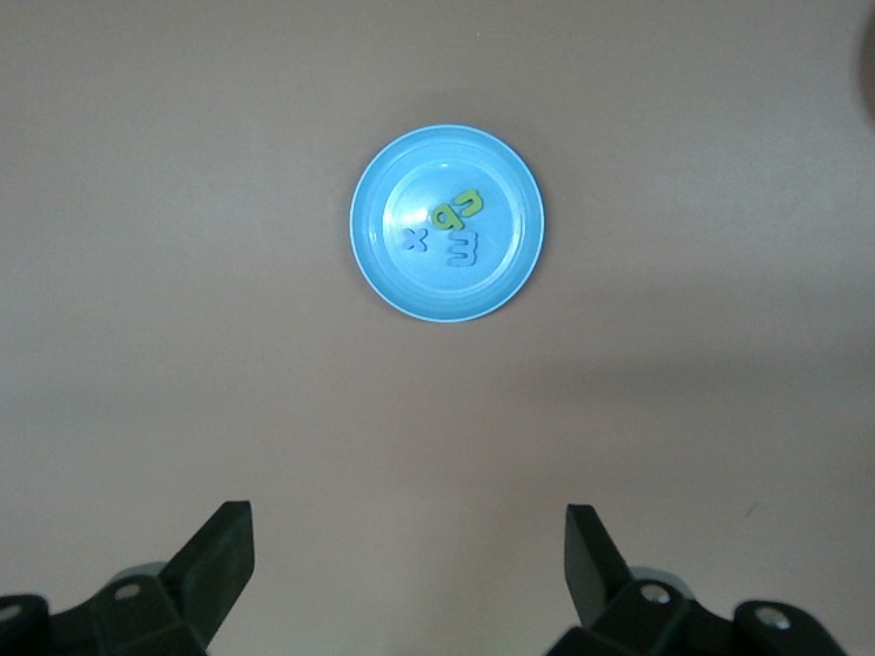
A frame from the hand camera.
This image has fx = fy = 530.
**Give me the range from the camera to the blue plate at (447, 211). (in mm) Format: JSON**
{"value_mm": 552}

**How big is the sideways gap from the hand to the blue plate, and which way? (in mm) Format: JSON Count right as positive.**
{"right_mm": 16}

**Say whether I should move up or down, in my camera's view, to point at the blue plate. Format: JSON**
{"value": "up"}

